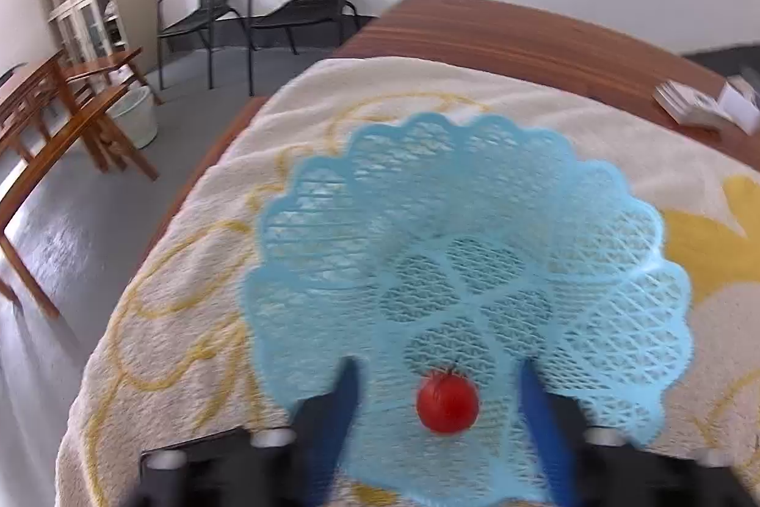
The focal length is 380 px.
### quick one: in the image, would the light blue lattice basket @ [472, 248] go down or up to get to the small red tomato @ [448, 402]?
A) up
B) down
B)

### With respect to the light blue lattice basket @ [472, 248], where is the small red tomato @ [448, 402] in depth from the camera: farther or closer?
A) farther
B) closer
B)

### Is the small red tomato @ [448, 402] too broad to fit between fingers with a 50 millimetres opening?
A) No
B) Yes
A)

